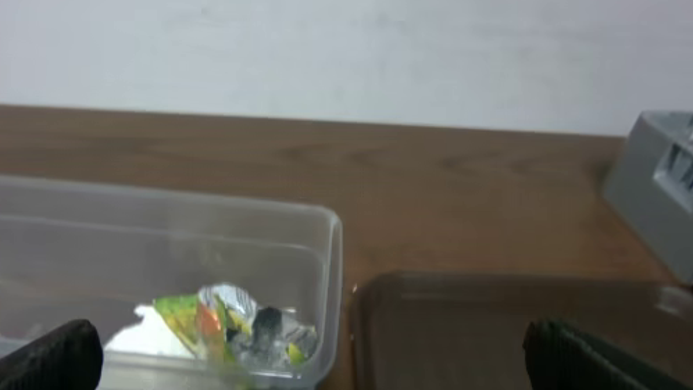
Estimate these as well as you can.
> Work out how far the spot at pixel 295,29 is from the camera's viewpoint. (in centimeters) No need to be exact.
Around 57 cm.
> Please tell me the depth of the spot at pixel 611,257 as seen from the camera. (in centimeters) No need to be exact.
Around 45 cm.
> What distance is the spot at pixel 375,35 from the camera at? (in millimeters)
Around 576 mm.
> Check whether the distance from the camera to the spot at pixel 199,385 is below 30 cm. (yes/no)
Yes.
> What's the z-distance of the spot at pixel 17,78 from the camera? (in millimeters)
Around 581 mm.
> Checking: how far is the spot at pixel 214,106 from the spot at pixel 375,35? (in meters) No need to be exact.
Around 0.24 m.
